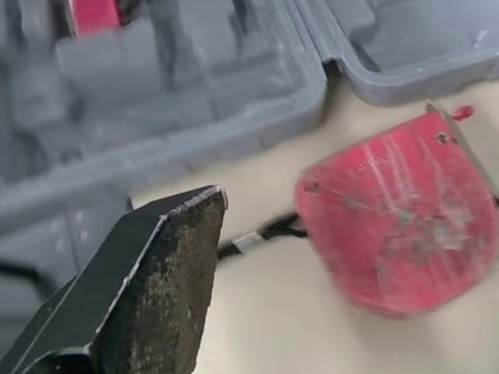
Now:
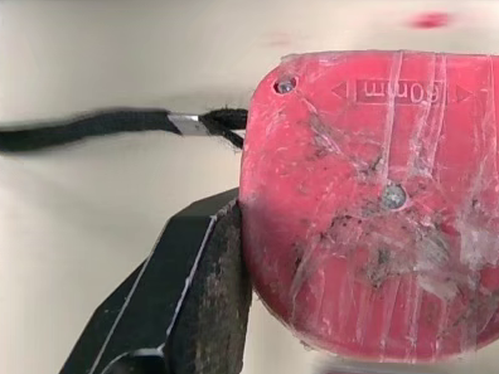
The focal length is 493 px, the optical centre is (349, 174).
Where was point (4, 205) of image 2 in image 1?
hidden
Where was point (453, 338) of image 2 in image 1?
moved
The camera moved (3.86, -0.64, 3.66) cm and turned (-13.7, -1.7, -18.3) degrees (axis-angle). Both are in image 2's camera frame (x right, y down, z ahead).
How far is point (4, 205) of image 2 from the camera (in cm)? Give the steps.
In image 1: hidden, so can't triangulate
Depth by eye ≈ 12.8 cm
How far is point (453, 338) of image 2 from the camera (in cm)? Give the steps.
In image 1: it moved, so can't triangulate
Depth by eye ≈ 8.3 cm
